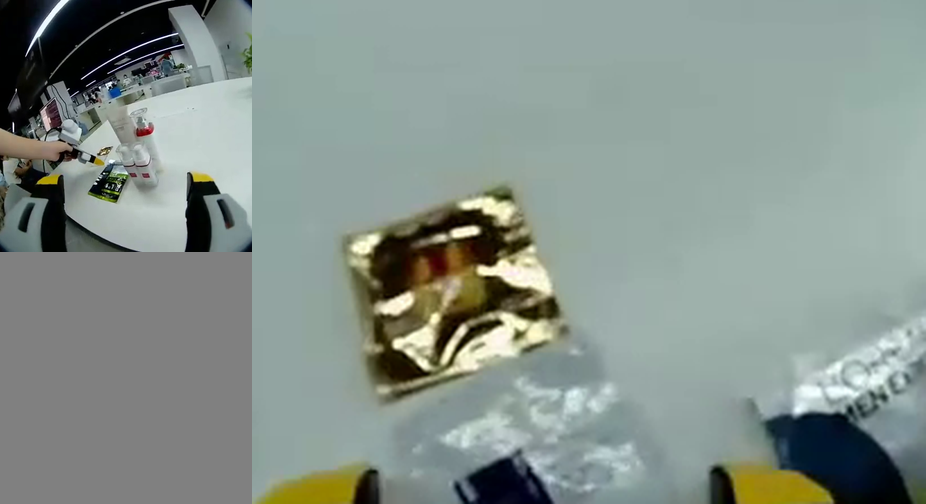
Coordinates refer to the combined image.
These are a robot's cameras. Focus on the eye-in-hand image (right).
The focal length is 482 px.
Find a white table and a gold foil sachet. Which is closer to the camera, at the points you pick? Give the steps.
White table: at (664, 73), depth ≈ 20.9 cm
Gold foil sachet: at (454, 287), depth ≈ 15.6 cm
Compare the depths: 15.6 < 20.9
Closer to the camera: gold foil sachet
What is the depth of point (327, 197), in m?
0.178
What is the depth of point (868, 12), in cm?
26.0
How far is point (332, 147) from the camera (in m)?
0.192
